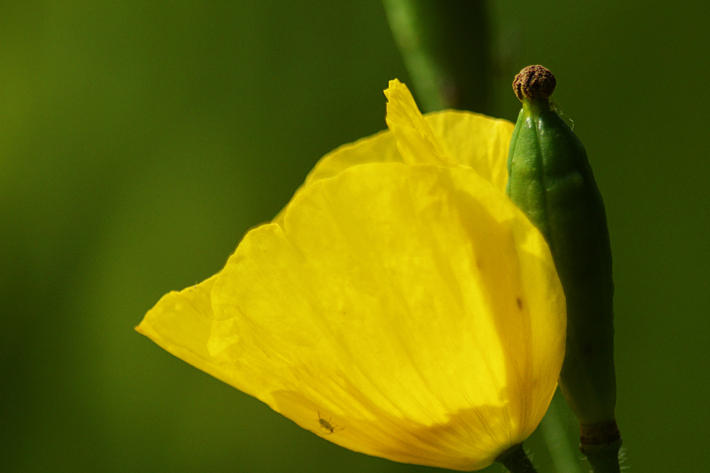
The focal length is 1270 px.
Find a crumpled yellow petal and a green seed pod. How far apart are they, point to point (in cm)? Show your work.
Crumpled yellow petal: pixel (387, 314), depth ~ 10.6 cm
Green seed pod: pixel (570, 242), depth ~ 10.0 cm
Offset across the image ~ 1.5 cm
Depth offset = 10.6 - 10.0 = 0.6 cm
Total distance = sqrt(offset across the image**2 + depth offset**2) = sqrt(1.5**2 + 0.6**2) = 1.6 cm
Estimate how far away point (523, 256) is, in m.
0.102
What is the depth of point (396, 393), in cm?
10.7
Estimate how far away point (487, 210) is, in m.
0.103
